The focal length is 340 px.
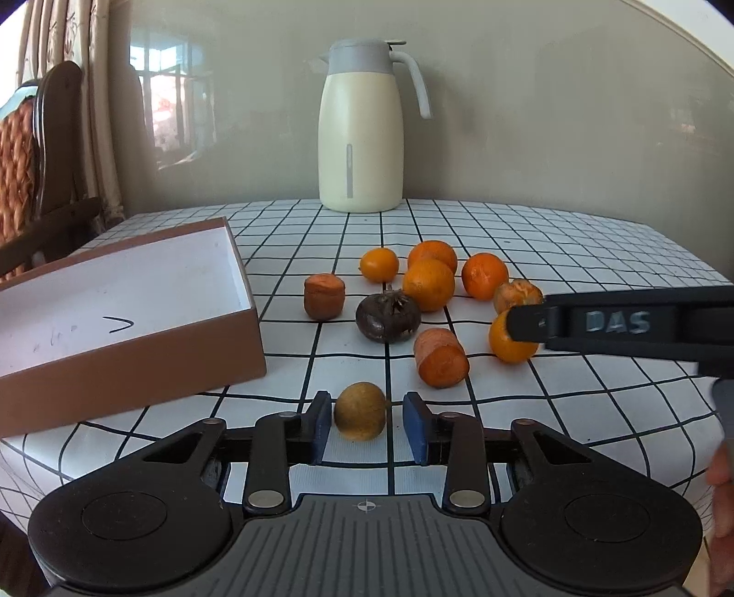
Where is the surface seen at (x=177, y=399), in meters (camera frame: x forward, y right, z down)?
(0.175, -0.111, 0.047)

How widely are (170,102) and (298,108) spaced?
0.278m

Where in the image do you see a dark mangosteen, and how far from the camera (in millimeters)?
(388, 318), 213 millimeters

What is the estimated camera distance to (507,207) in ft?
1.807

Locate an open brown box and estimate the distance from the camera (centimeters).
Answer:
(138, 294), 27.7 centimeters

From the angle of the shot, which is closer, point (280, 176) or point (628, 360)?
point (628, 360)

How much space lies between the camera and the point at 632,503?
0.155 feet

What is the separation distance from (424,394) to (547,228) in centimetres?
40.8

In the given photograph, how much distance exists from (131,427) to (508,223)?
0.513 metres

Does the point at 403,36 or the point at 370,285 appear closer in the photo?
the point at 370,285

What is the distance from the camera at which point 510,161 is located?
0.560 meters

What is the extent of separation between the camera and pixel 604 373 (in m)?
0.190

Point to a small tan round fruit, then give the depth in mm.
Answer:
(360,417), 148 mm

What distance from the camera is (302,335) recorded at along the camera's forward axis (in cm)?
23.4

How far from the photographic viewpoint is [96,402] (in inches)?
5.87

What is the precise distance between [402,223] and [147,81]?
2.032 feet

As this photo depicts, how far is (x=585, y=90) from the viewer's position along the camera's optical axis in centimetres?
46.4

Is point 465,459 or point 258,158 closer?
point 465,459

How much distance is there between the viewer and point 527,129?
525 millimetres

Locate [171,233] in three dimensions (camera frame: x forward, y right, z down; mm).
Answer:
(306, -202, -88)

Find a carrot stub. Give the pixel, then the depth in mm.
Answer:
[324, 296], 238 mm
